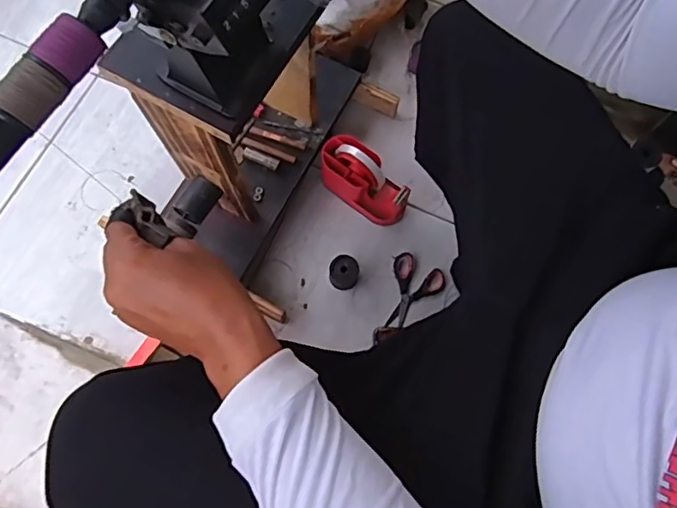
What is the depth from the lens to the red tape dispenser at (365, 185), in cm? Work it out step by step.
Opposite edges: (321, 149), (405, 210)
Actual span across the line of sight ~ 16.0 cm
Span in pixels = sqrt((405 - 321)**2 + (210 - 149)**2) = 104 px
Focal length ~ 560 px
Distance from the camera = focal length * actual span / span in pixels = 560 * 16.0 / 104 = 86.2 cm
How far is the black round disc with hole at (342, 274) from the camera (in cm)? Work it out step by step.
Opposite edges: (344, 254), (344, 291)
Actual span across the line of sight ~ 5.5 cm
Span in pixels = 291 - 254 = 37 px
Distance from the camera = focal length * actual span / span in pixels = 560 * 5.5 / 37 = 83.2 cm
